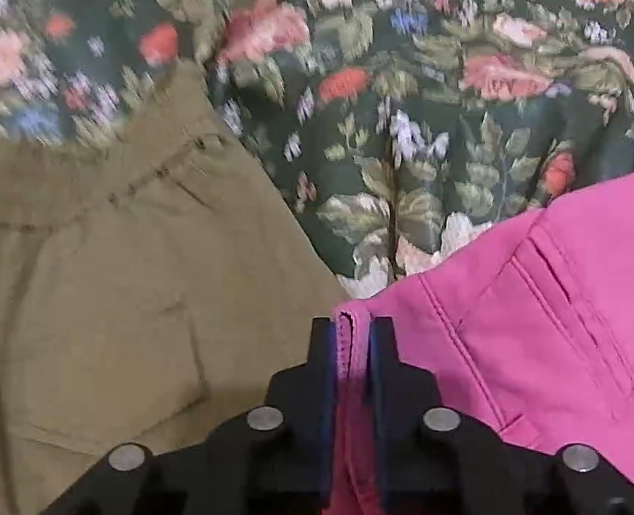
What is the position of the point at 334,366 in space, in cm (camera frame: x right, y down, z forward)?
(0.4, 2.4, 9.7)

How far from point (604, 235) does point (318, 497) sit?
0.107m

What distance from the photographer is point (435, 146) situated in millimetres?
143

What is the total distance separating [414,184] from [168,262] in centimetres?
10.4

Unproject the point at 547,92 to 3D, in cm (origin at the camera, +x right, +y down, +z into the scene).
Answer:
(8.3, -5.9, 13.9)

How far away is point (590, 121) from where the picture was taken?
0.427 feet

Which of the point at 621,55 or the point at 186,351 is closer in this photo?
the point at 186,351

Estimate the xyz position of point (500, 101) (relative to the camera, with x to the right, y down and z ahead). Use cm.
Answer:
(6.7, -5.6, 14.7)

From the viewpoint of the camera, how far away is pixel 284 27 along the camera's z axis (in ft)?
0.840

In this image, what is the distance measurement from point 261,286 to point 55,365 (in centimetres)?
11.2

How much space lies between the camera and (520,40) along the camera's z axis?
227 mm

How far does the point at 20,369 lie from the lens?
182 millimetres

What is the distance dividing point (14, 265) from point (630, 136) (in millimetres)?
292

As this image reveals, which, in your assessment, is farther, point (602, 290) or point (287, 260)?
point (287, 260)

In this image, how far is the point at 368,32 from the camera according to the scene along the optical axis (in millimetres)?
248

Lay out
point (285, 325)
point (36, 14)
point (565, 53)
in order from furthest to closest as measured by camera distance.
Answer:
1. point (36, 14)
2. point (565, 53)
3. point (285, 325)

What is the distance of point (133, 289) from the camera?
0.180 meters

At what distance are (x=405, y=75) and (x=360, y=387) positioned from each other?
136 millimetres

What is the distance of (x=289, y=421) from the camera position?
78 mm

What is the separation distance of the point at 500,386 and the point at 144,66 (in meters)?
0.267

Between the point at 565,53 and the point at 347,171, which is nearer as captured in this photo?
the point at 347,171

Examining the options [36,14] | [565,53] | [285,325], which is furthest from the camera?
[36,14]

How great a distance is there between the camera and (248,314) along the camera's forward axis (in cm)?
15.8
